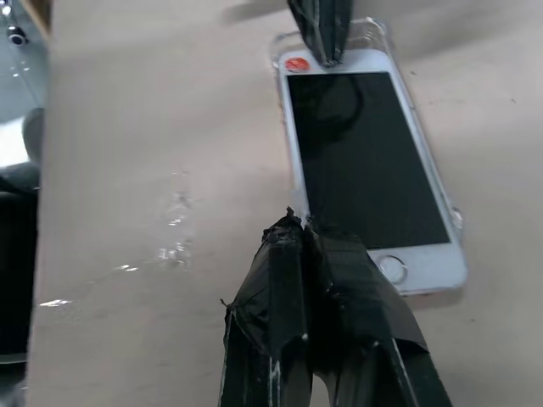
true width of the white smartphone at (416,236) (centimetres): 6.1
